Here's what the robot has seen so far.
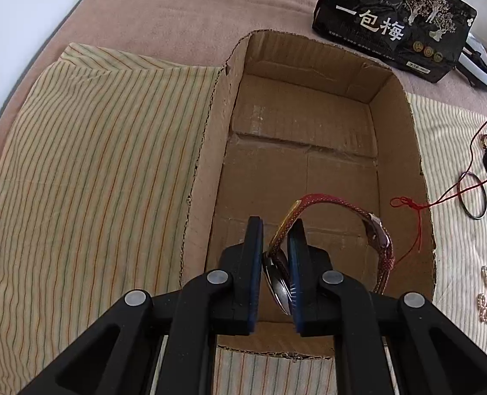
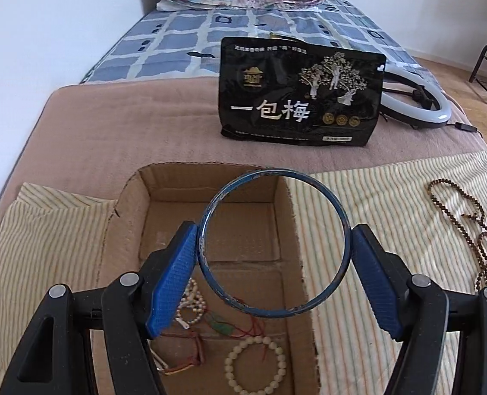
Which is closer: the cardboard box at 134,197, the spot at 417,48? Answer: cardboard box at 134,197
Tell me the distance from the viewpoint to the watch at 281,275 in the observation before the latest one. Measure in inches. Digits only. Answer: 5
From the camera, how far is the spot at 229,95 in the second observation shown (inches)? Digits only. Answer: 13
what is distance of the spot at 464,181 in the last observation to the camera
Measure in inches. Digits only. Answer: 13
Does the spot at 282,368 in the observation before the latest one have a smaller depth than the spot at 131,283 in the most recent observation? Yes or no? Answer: No
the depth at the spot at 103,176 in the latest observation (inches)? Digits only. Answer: 14
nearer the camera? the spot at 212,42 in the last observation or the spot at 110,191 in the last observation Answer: spot at 110,191 in the last observation
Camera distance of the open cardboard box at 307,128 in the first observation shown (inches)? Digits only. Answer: 10
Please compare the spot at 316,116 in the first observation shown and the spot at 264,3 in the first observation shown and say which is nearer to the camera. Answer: spot at 316,116 in the first observation shown
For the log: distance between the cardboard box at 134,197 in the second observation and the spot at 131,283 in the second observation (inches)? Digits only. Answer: 9
